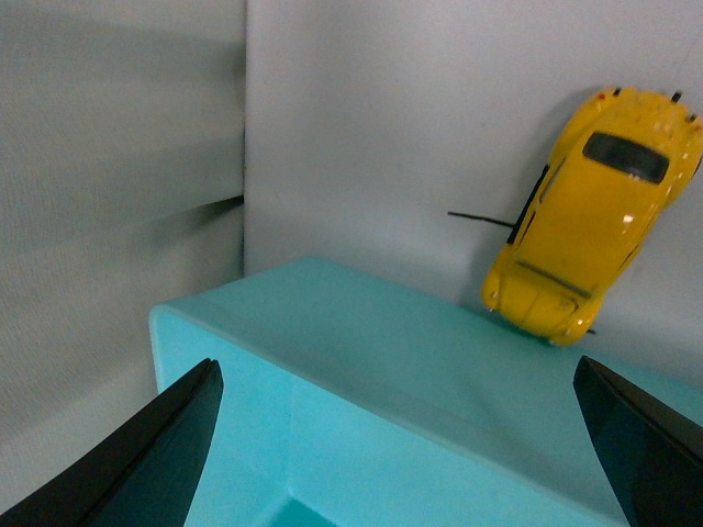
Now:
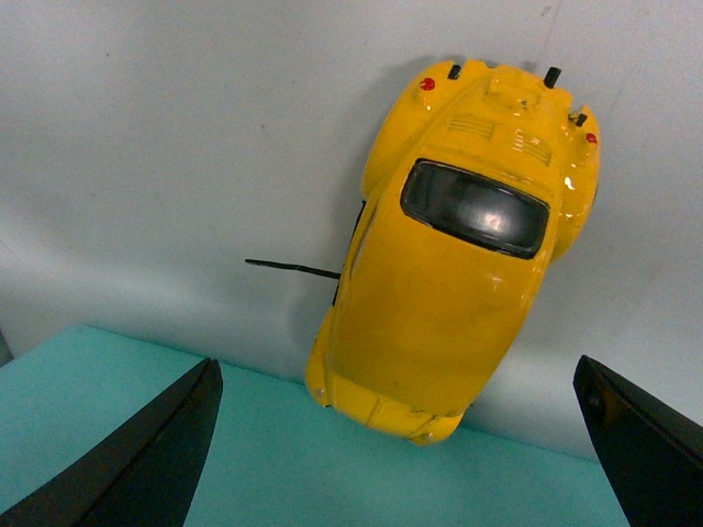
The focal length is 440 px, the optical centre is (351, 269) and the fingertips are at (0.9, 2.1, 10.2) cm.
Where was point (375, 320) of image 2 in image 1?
[560, 219]
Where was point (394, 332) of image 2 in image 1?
[571, 225]
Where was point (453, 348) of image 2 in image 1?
[603, 234]
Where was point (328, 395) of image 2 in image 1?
[500, 297]
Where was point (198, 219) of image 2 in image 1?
[421, 182]
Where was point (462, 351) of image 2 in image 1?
[608, 236]
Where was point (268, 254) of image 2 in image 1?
[465, 209]
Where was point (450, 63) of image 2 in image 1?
[614, 88]
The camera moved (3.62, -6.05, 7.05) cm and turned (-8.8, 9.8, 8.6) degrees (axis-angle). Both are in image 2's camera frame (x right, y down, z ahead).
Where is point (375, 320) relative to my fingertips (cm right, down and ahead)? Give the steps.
Match in image 1: (560, 219)
Lens distortion: small
Corrected for the turn = (560, 219) rotated by (8.8, -9.8, -8.6) degrees = (465, 129)
Parallax in y = 129 - 320 = -191 px
Pixels from centre = 129 - 269 = -140 px
Depth = (focal length × move down - pixels from centre × move ahead) / parallax = (440 × (-6.05) - (-140) × 7.05) / (-191) = (-2662 - (-987)) / (-191) = -1675 / (-191) = 8.8 cm
Right of the camera = (x - centre x) × depth / focal length = (375 - 351) × 8.8 / 440 = 0.5 cm
Down from the camera = (y - centre y) × depth / focal length = (320 - 269) × 8.8 / 440 = 1.0 cm
From the fingertips = (right, down, depth) - fingertips = (0.5, 1.0, 8.8) - (0.9, 2.1, 10.2) = (-0.4, -1.1, -1.4) cm
Would closing now pinch that exact spot? maybe
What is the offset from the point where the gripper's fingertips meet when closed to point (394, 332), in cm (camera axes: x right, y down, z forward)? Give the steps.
Match in image 1: (571, 225)
Lens distortion: small
Corrected for the turn = (571, 225) rotated by (8.8, -9.8, -8.6) degrees = (476, 134)
Parallax in y = 134 - 332 = -198 px
Pixels from centre = 134 - 269 = -135 px
Depth = (focal length × move down - pixels from centre × move ahead) / parallax = (440 × (-6.05) - (-135) × 7.05) / (-198) = (-2662 - (-951.75)) / (-198) = -1710.25 / (-198) = 8.6 cm
Right of the camera = (x - centre x) × depth / focal length = (394 - 351) × 8.6 / 440 = 0.8 cm
Down from the camera = (y - centre y) × depth / focal length = (332 - 269) × 8.6 / 440 = 1.2 cm
From the fingertips = (right, down, depth) - fingertips = (0.8, 1.2, 8.6) - (0.9, 2.1, 10.2) = (-0.1, -0.9, -1.6) cm
Would closing now pinch that exact spot? maybe
